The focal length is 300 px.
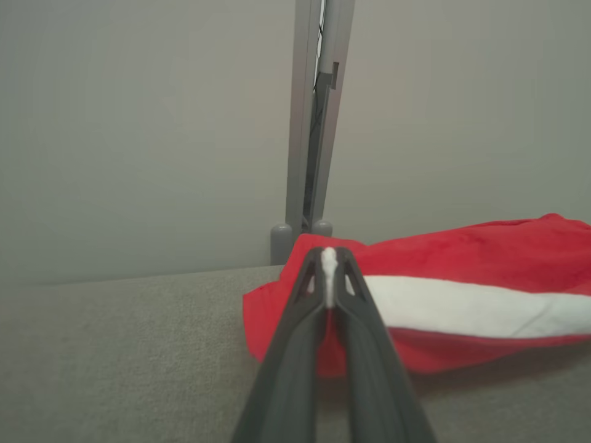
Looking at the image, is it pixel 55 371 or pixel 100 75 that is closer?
pixel 55 371

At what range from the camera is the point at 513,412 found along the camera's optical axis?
148mm

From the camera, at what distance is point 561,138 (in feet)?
1.70

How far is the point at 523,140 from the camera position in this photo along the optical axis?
51.0 centimetres

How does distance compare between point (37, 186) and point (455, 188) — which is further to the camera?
point (455, 188)

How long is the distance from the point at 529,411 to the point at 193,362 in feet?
0.65

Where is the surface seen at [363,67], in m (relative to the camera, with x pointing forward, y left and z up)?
(0.415, -0.094, 0.214)

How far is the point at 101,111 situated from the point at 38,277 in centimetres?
30.2

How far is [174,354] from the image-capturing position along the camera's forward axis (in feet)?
0.61

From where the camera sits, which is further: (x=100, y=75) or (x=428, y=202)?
(x=428, y=202)

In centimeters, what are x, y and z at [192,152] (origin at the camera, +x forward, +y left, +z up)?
(44.2, 14.1, 9.5)

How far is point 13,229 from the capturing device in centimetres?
45.3

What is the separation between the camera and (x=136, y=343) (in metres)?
0.19

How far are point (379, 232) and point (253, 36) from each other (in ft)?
1.30

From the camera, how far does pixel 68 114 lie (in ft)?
1.27

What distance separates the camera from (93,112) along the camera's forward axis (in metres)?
0.39

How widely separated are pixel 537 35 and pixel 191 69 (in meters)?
0.50
